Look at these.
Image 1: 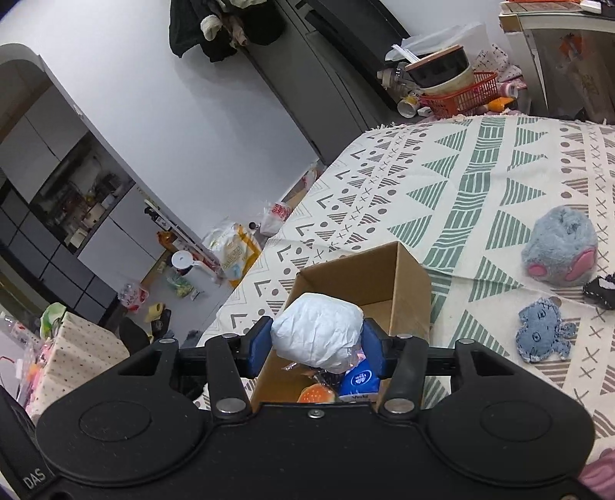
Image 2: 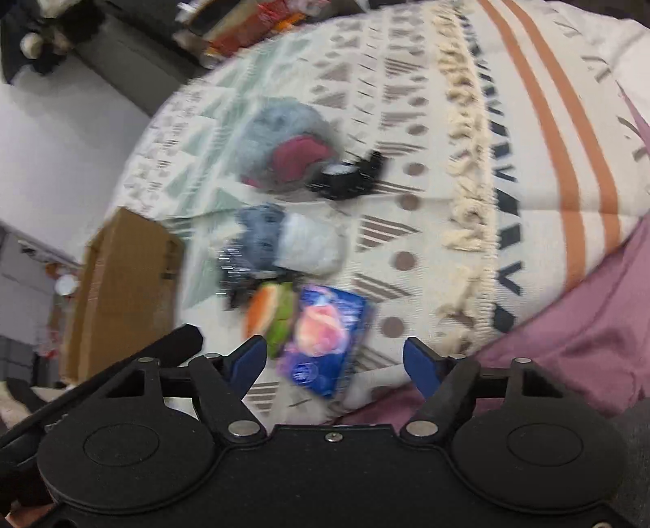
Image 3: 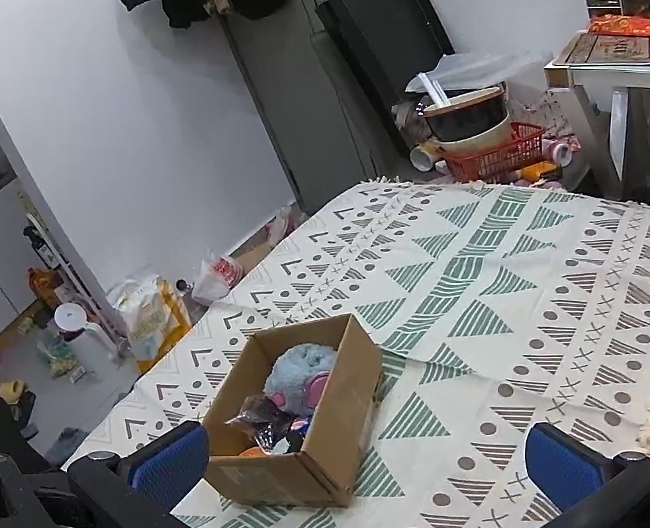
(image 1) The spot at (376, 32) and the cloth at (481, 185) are 641 millimetres apart.
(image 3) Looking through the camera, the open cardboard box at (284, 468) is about 414 millimetres away.
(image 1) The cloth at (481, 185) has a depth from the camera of 392 millimetres.
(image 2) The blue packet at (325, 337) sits 191 millimetres from the camera.
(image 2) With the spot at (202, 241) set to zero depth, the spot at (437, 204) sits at -110 millimetres.
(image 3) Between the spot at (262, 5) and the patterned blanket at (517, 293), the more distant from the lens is the spot at (262, 5).
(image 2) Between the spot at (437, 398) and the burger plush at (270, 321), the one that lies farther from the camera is the burger plush at (270, 321).
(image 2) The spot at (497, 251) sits 168 millimetres from the camera.
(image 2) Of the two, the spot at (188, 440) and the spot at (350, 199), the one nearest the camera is the spot at (188, 440).
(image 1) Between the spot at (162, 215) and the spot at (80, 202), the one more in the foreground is the spot at (162, 215).
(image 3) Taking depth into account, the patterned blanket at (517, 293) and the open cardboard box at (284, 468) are 367 millimetres apart.
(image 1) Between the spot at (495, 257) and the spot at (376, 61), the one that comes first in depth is the spot at (495, 257).
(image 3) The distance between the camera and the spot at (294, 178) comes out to 2070 millimetres.
